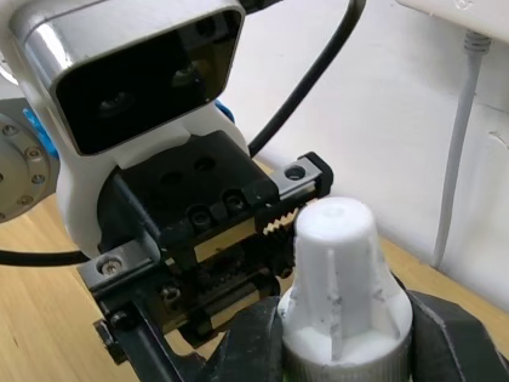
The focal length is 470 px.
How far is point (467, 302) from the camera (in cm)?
31.3
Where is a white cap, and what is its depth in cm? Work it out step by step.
Position in the image: (344, 311)
Edges: (279, 312), (411, 312)
Span in pixels = 411 - 279 = 132 px
Actual span ≈ 2.5 cm
Depth = focal length × actual span / span in pixels = 470 × 2.5 / 132 = 8.9 cm
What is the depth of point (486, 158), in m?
0.272
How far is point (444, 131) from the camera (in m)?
0.285
